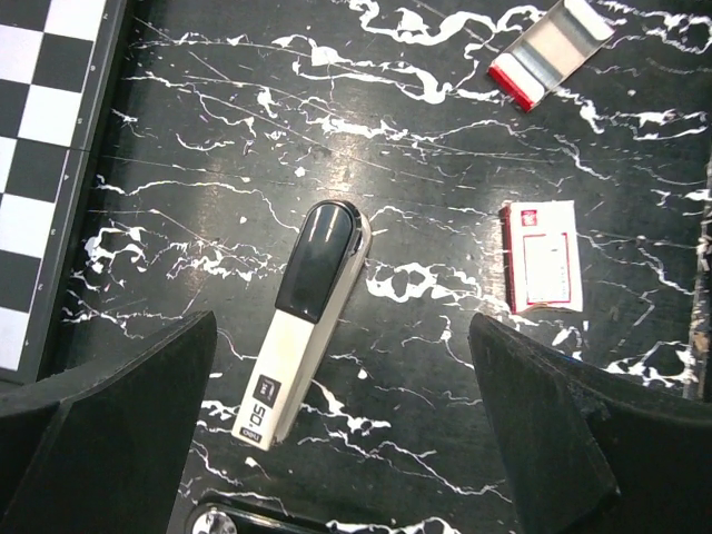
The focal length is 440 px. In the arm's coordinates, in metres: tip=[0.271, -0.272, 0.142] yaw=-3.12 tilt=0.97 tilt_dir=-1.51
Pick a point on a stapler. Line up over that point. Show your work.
Stapler: pixel (306, 323)
Going straight down, the gripper lands at: (357, 317)
Offset right in the image: about -0.025 m
Offset up in the image: about -0.002 m
Image right, in the arm's axes = (cos(yaw), sin(yaw)) = (cos(-3.12), sin(-3.12)) = (-1.000, -0.022)
Image up, in the arm's axes = (-sin(yaw), cos(yaw)) = (0.022, -1.000)
Move = offset right * image right + offset up * image up = -0.025 * (-1.000, -0.022) + (-0.002) * (0.022, -1.000) = (0.025, 0.003) m
Goal = tip + move = (0.271, -0.272) + (0.025, 0.003) = (0.296, -0.269) m
Distance to move = sqrt(0.025^2 + 0.003^2) = 0.025 m
Lined up before the move (within 0.02 m)? 0.025 >= 0.02, so no
